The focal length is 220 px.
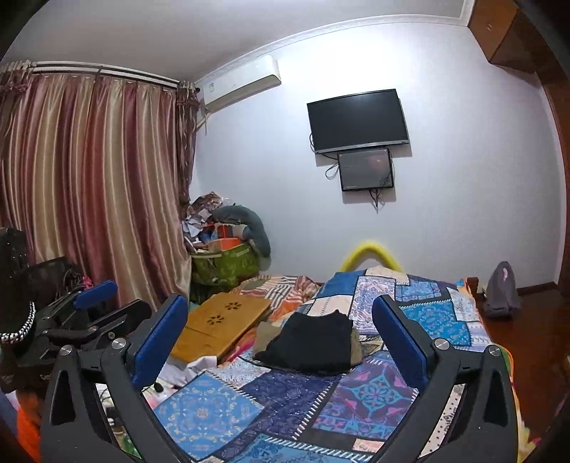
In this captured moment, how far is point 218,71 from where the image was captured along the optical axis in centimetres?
183.6

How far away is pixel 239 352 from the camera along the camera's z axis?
2.011 ft

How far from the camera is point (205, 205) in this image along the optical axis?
206.0cm

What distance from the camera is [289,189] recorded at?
1.824 metres

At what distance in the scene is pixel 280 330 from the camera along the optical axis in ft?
2.209

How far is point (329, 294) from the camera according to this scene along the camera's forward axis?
89.4cm

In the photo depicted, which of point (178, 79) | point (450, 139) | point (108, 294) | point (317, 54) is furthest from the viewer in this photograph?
point (178, 79)

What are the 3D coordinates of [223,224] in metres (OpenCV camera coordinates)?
(-0.475, -0.110, 1.881)

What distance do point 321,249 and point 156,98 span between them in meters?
2.174

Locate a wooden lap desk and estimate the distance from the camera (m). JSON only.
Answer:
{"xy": [221, 323], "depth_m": 0.861}

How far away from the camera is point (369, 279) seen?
87.7cm

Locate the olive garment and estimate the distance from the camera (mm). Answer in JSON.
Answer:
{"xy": [265, 333], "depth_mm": 664}

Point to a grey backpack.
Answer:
(501, 289)

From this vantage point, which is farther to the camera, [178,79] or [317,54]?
[178,79]

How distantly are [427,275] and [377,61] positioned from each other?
1.771 meters

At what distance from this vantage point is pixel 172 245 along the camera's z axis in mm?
1742

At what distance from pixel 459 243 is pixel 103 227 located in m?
2.642

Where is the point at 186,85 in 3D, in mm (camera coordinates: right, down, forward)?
(-1016, -1675, 1869)

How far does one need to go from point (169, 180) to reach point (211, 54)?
135.2cm

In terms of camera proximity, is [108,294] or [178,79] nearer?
[108,294]

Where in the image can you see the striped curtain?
[89,185]
